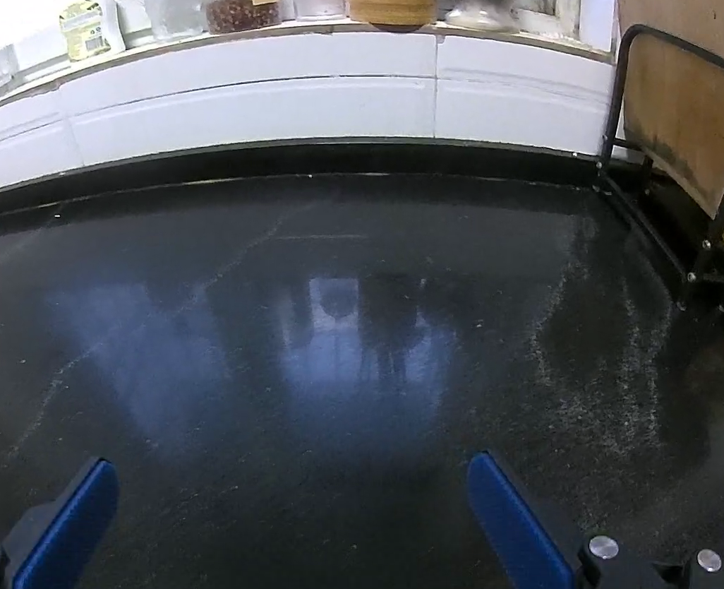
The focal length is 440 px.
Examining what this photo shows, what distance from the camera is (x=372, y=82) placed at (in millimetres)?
431

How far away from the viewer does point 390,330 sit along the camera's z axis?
0.301 meters

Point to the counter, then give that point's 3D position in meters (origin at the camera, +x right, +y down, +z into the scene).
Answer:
(293, 334), at (-0.048, 0.027, 0.297)

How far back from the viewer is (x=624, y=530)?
0.189 metres

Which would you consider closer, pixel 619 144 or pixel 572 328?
pixel 572 328

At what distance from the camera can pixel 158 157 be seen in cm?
46.1

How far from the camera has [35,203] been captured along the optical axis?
0.476 metres

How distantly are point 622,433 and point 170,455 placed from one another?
0.287 metres

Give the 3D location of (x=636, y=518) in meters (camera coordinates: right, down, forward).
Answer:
(0.169, 0.123, 0.194)

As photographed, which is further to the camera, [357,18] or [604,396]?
[357,18]

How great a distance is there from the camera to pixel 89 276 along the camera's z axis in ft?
1.151

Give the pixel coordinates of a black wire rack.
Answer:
(715, 109)

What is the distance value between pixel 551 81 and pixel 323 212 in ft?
1.005

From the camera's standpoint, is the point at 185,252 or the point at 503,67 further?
the point at 503,67

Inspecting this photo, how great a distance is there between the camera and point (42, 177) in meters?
0.465

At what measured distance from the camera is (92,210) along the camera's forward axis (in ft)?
1.483

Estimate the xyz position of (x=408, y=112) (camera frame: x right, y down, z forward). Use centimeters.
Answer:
(5.7, -20.2, 45.3)

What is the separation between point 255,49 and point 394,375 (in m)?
0.362

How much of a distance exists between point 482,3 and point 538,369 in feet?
1.237
